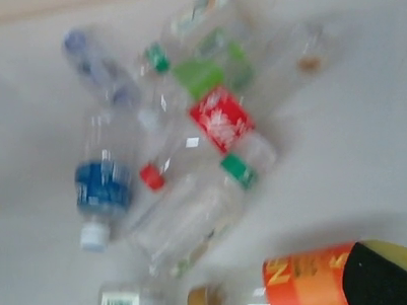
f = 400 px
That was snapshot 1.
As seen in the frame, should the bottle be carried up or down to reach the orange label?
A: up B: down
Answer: B
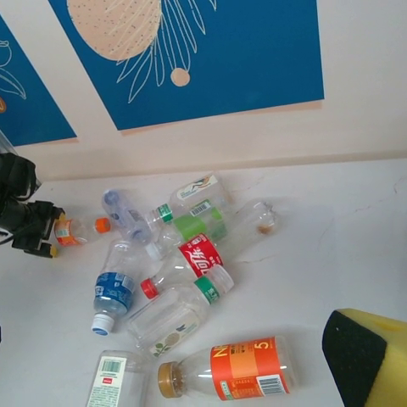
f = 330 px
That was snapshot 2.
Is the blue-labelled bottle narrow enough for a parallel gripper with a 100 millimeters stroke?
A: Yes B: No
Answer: A
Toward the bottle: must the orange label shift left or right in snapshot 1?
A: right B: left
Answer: B
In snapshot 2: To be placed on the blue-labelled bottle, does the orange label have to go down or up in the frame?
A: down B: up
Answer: B
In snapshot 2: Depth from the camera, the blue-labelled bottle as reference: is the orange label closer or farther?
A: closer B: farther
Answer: A
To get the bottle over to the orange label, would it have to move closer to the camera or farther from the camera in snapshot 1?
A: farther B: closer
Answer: B
